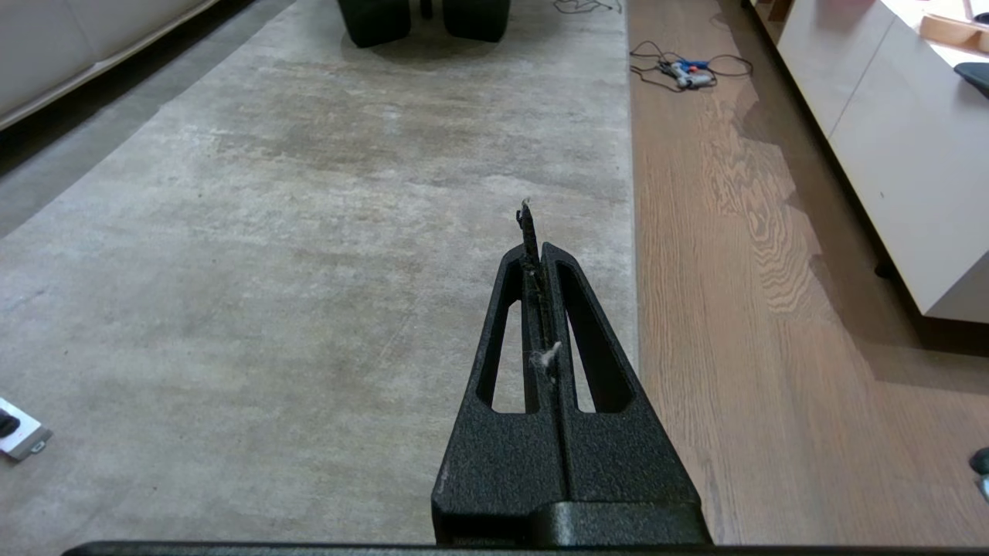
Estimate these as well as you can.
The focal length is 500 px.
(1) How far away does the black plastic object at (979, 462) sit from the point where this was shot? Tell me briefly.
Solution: The camera is 78.9 cm from the black plastic object at (979, 462).
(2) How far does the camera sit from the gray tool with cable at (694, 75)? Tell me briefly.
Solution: It's roughly 168.0 cm from the lens.
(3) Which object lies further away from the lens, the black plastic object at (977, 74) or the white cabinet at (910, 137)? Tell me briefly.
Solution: The white cabinet is further away.
